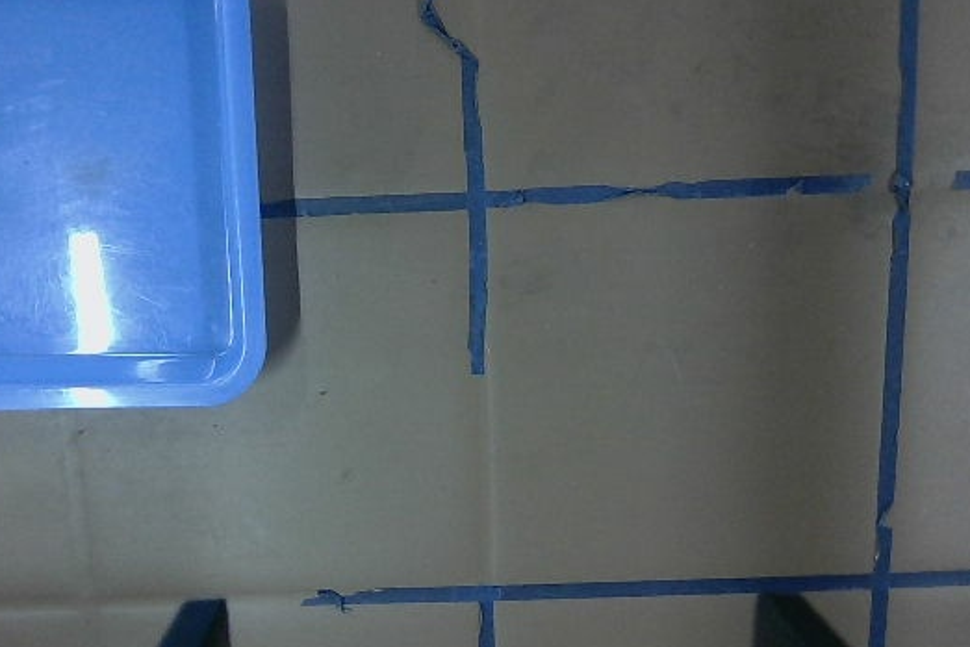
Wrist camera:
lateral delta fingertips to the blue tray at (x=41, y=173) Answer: 23.0 cm to the left
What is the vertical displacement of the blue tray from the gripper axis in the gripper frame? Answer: 9.5 cm up
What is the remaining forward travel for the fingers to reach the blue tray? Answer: 34.2 cm
